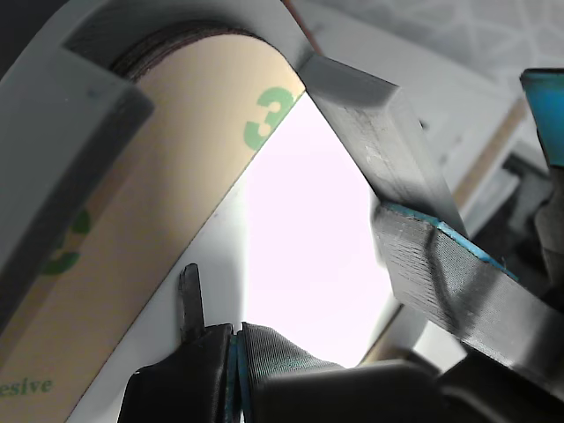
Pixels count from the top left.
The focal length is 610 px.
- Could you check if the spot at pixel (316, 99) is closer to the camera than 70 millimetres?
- no
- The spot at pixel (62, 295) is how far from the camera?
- About 8.8 centimetres.
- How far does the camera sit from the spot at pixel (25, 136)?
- The depth is 6.9 centimetres.
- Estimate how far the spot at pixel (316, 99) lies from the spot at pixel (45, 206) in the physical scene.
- Best guess: 6.2 centimetres.
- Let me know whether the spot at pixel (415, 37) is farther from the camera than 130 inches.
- no
